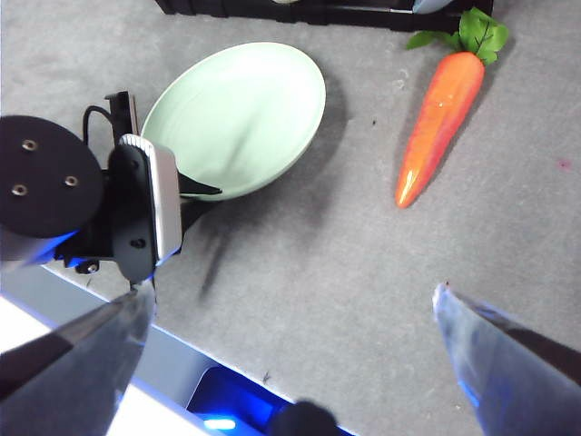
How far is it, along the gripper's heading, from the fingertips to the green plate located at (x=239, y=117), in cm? 32.0 cm
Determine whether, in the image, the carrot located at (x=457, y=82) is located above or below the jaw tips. above
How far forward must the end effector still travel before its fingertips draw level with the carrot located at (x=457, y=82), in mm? 238 mm
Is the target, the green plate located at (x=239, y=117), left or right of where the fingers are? left
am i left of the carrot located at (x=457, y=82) yes
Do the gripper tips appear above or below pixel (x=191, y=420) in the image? above
